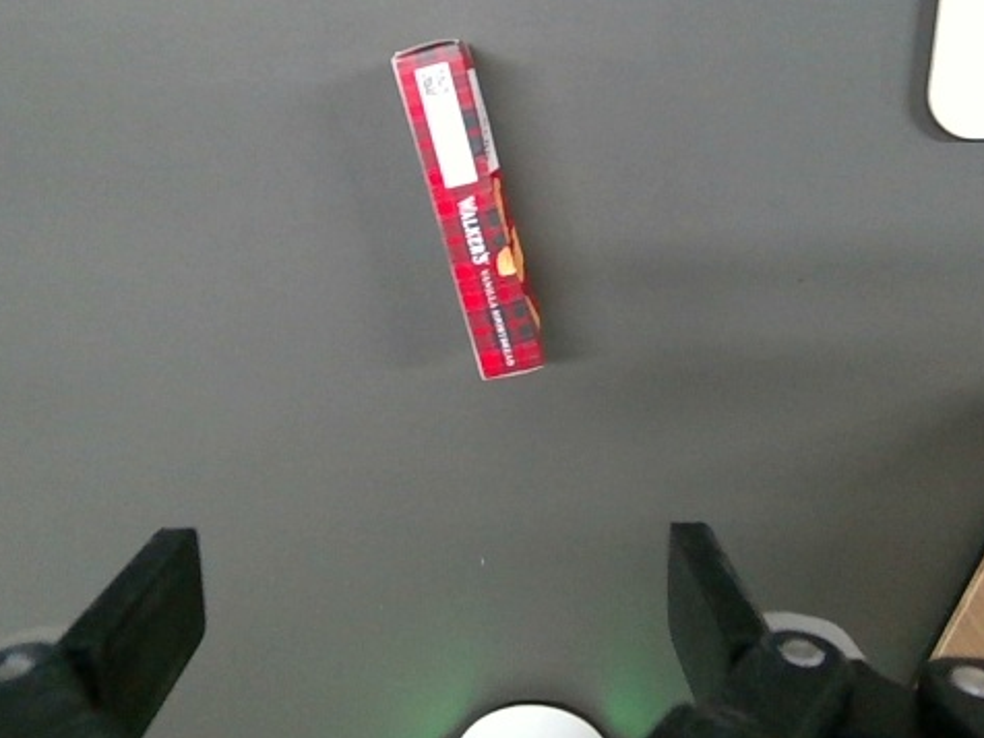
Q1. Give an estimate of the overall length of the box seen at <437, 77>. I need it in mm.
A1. 215 mm

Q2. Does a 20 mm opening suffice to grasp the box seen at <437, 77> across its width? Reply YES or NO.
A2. NO

